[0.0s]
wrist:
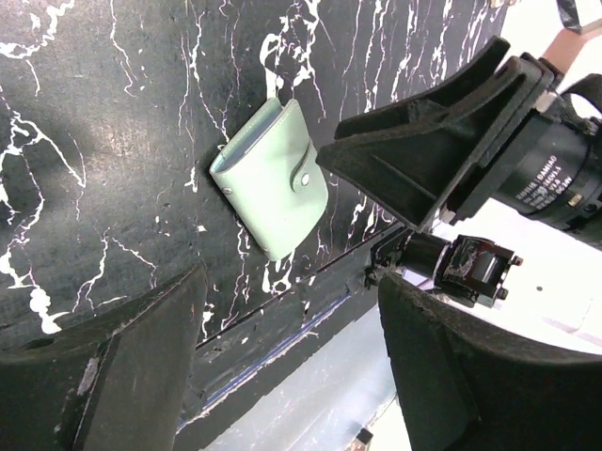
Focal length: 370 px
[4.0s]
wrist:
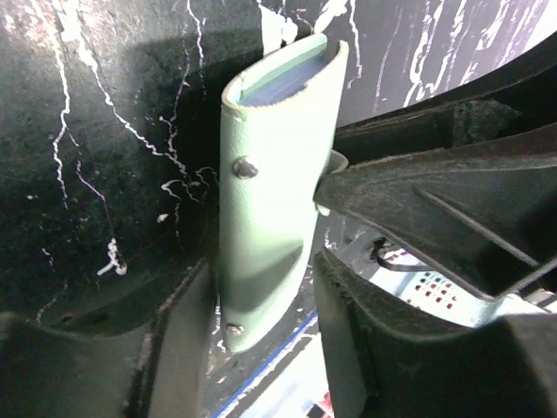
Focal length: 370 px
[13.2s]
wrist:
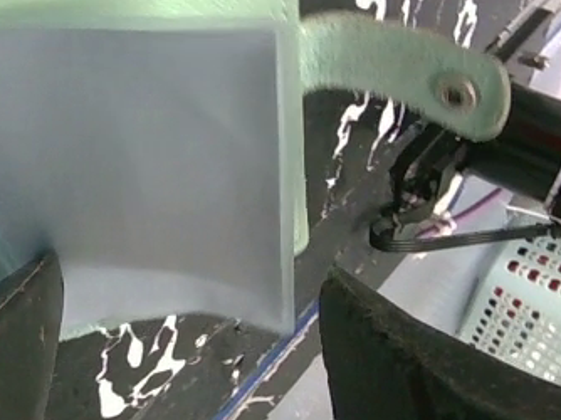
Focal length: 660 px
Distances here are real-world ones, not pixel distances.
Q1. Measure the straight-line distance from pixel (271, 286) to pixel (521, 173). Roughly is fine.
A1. It comes to 0.30m.

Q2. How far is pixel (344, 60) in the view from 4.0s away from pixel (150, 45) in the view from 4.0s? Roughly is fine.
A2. I'd say 0.06m.

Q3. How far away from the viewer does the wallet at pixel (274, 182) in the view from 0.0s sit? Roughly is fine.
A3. Estimated at 0.26m.

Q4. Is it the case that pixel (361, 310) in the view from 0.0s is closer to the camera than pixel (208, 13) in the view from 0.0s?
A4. No

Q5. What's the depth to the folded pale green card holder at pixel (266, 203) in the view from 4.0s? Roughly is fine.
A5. Roughly 0.11m.

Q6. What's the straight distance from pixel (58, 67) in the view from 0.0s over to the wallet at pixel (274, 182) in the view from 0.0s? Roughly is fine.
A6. I get 0.14m.

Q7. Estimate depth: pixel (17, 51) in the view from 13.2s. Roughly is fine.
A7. Roughly 0.10m from the viewpoint.

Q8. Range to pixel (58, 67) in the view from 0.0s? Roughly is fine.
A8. Approximately 0.15m.

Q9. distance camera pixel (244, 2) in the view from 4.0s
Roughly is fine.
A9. 0.10m or so.

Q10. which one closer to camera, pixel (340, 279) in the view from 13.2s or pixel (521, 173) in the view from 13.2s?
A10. I'd say pixel (340, 279) in the view from 13.2s.

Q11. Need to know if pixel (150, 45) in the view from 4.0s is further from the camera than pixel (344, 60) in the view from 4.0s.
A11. No

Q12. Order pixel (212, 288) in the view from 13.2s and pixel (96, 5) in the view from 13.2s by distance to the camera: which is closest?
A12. Pixel (96, 5) in the view from 13.2s is the nearer one.

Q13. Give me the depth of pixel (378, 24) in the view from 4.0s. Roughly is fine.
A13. 0.16m or so.

